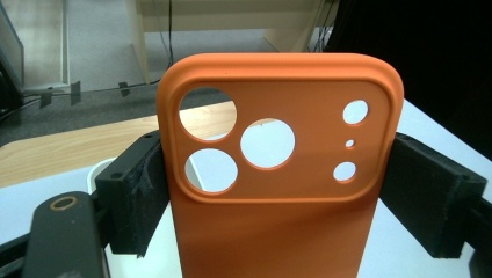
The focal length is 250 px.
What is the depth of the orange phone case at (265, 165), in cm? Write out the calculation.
True size ≈ 7.4 cm
Edge pixels: (167, 166), (386, 164)
Apparent size = sqrt((386 - 167)^2 + (166 - 164)^2) = 219 px
Depth = focal length * true size / apparent size = 250 * 7.4 / 219 = 8.4 cm
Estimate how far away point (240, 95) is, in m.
0.075
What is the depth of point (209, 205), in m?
0.089
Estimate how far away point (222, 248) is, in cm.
9.6
